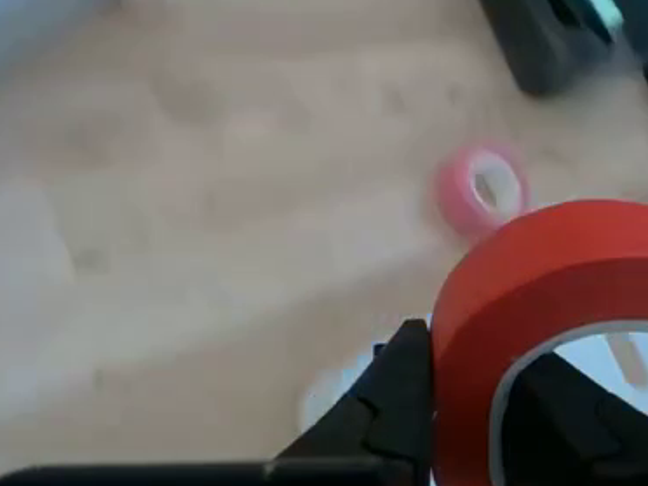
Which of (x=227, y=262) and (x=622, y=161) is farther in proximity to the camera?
(x=622, y=161)

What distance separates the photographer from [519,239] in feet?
0.282

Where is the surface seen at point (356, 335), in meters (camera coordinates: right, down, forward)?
(0.019, 0.052, 0.318)

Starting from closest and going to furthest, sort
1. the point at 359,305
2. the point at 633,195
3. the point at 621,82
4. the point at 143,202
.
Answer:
the point at 143,202
the point at 359,305
the point at 633,195
the point at 621,82

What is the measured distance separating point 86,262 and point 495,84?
314mm

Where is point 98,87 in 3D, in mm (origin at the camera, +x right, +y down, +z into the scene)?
(-111, -78, 299)

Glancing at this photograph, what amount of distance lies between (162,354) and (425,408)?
0.221m

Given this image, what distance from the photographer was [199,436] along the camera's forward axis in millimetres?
271

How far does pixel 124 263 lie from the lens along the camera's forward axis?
27.9 cm

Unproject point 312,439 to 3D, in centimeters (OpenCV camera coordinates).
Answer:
(-0.1, 2.2, 6.5)

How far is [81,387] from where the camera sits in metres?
0.258

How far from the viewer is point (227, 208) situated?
12.15 inches

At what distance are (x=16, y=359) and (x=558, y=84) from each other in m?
0.389

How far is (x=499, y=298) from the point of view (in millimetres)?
75

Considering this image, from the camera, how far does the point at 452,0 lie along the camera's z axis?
43.0 centimetres

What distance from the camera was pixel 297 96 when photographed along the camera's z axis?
0.347 m

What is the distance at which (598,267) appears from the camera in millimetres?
72

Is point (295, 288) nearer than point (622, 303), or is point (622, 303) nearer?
point (622, 303)

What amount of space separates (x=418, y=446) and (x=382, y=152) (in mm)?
310

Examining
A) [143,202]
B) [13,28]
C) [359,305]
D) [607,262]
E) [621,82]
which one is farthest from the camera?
[621,82]

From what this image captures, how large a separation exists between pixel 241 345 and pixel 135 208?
3.34 inches

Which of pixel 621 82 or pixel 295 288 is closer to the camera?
pixel 295 288

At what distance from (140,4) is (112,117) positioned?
0.234 feet
